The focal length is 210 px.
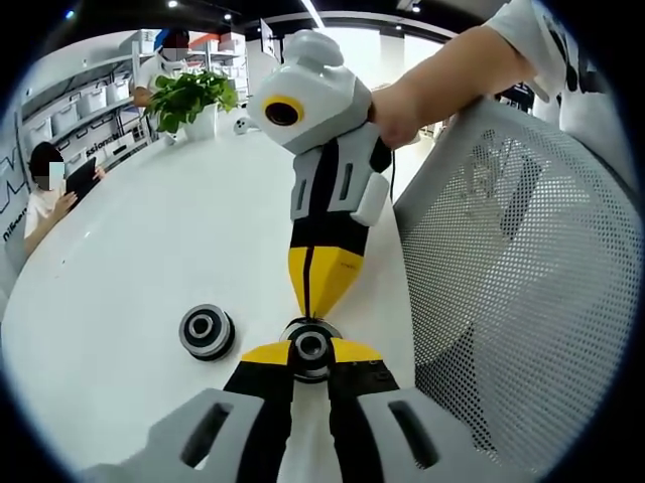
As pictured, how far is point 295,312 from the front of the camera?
16.1 centimetres

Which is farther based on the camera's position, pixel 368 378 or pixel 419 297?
pixel 419 297

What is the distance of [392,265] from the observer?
19.6cm

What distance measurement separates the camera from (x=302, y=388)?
4.63 inches

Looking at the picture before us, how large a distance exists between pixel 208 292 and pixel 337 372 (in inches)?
5.67

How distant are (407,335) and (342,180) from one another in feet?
0.406

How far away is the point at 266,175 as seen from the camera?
13.48 inches

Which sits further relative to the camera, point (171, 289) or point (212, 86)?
point (212, 86)

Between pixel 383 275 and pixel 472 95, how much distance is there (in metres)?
0.225

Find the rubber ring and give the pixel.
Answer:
(313, 346)

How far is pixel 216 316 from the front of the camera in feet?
0.449

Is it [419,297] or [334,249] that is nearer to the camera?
[334,249]

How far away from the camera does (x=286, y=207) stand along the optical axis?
10.49 inches

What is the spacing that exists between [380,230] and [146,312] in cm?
26.5

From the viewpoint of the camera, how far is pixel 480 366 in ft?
0.342

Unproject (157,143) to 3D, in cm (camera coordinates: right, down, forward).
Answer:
(-86.2, -54.0, 80.2)

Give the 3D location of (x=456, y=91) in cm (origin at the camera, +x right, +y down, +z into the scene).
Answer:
(14.3, -16.0, 14.4)

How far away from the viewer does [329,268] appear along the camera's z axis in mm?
125
